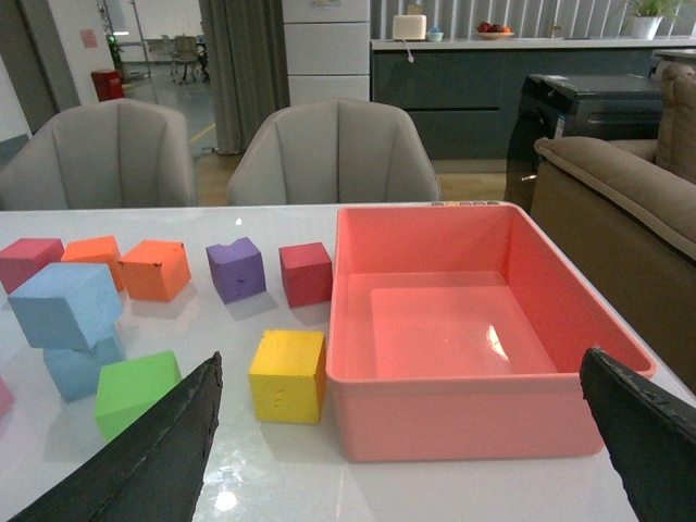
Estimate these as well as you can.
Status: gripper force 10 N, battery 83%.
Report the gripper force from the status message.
The gripper force is 10 N.
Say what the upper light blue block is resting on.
It is resting on another blue block.
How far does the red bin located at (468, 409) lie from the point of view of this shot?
The red bin located at (468, 409) sits about 0.332m away.
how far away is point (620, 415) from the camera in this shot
Looks like 0.086m.
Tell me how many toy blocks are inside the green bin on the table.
The bin is pinkish red, and it's empty.
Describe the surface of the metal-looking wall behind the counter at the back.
It has vertical ridges running along it.
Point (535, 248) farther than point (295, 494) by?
Point (535, 248) sits 0.171m further back.
